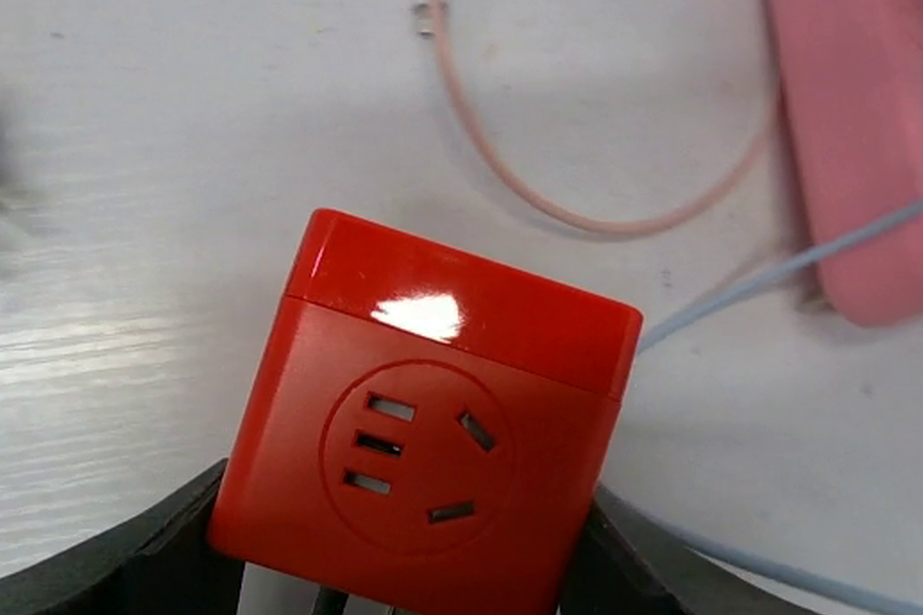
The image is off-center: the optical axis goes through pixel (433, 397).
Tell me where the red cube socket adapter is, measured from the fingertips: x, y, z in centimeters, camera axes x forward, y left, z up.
(-3.9, -0.6, 1.6)

